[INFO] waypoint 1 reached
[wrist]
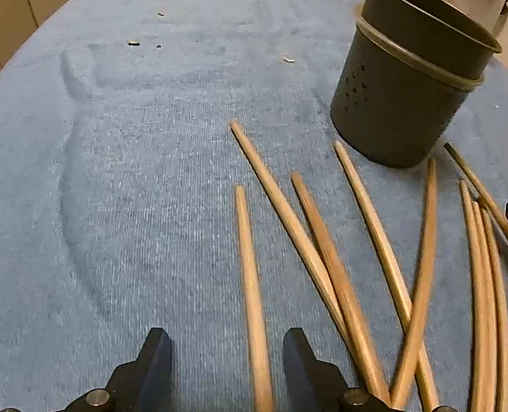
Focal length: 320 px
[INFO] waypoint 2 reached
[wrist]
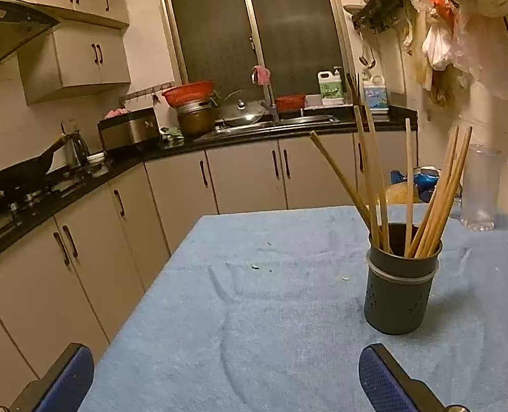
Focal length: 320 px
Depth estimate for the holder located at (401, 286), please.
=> 28.6 centimetres
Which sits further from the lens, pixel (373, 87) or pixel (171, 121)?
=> Pixel (171, 121)
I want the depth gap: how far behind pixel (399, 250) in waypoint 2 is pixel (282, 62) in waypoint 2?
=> 164.4 centimetres
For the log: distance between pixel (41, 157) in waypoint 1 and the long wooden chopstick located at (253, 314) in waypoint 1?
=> 16.1 centimetres
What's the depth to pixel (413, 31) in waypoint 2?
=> 104.2 centimetres
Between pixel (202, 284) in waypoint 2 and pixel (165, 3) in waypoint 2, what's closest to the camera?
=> Pixel (202, 284) in waypoint 2
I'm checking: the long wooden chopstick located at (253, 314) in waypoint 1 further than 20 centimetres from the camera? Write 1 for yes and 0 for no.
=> 0
